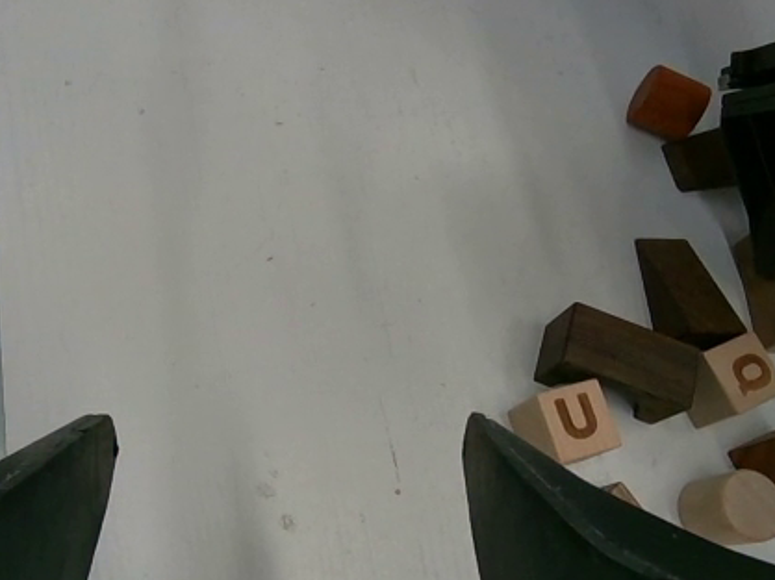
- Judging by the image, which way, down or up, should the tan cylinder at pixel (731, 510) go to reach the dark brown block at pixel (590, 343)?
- up
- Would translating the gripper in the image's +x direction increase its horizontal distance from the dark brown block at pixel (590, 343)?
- no
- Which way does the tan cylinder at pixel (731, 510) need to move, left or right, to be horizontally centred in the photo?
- left
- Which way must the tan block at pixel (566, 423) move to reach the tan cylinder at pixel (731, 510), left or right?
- right
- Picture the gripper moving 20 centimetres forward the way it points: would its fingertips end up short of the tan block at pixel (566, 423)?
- no
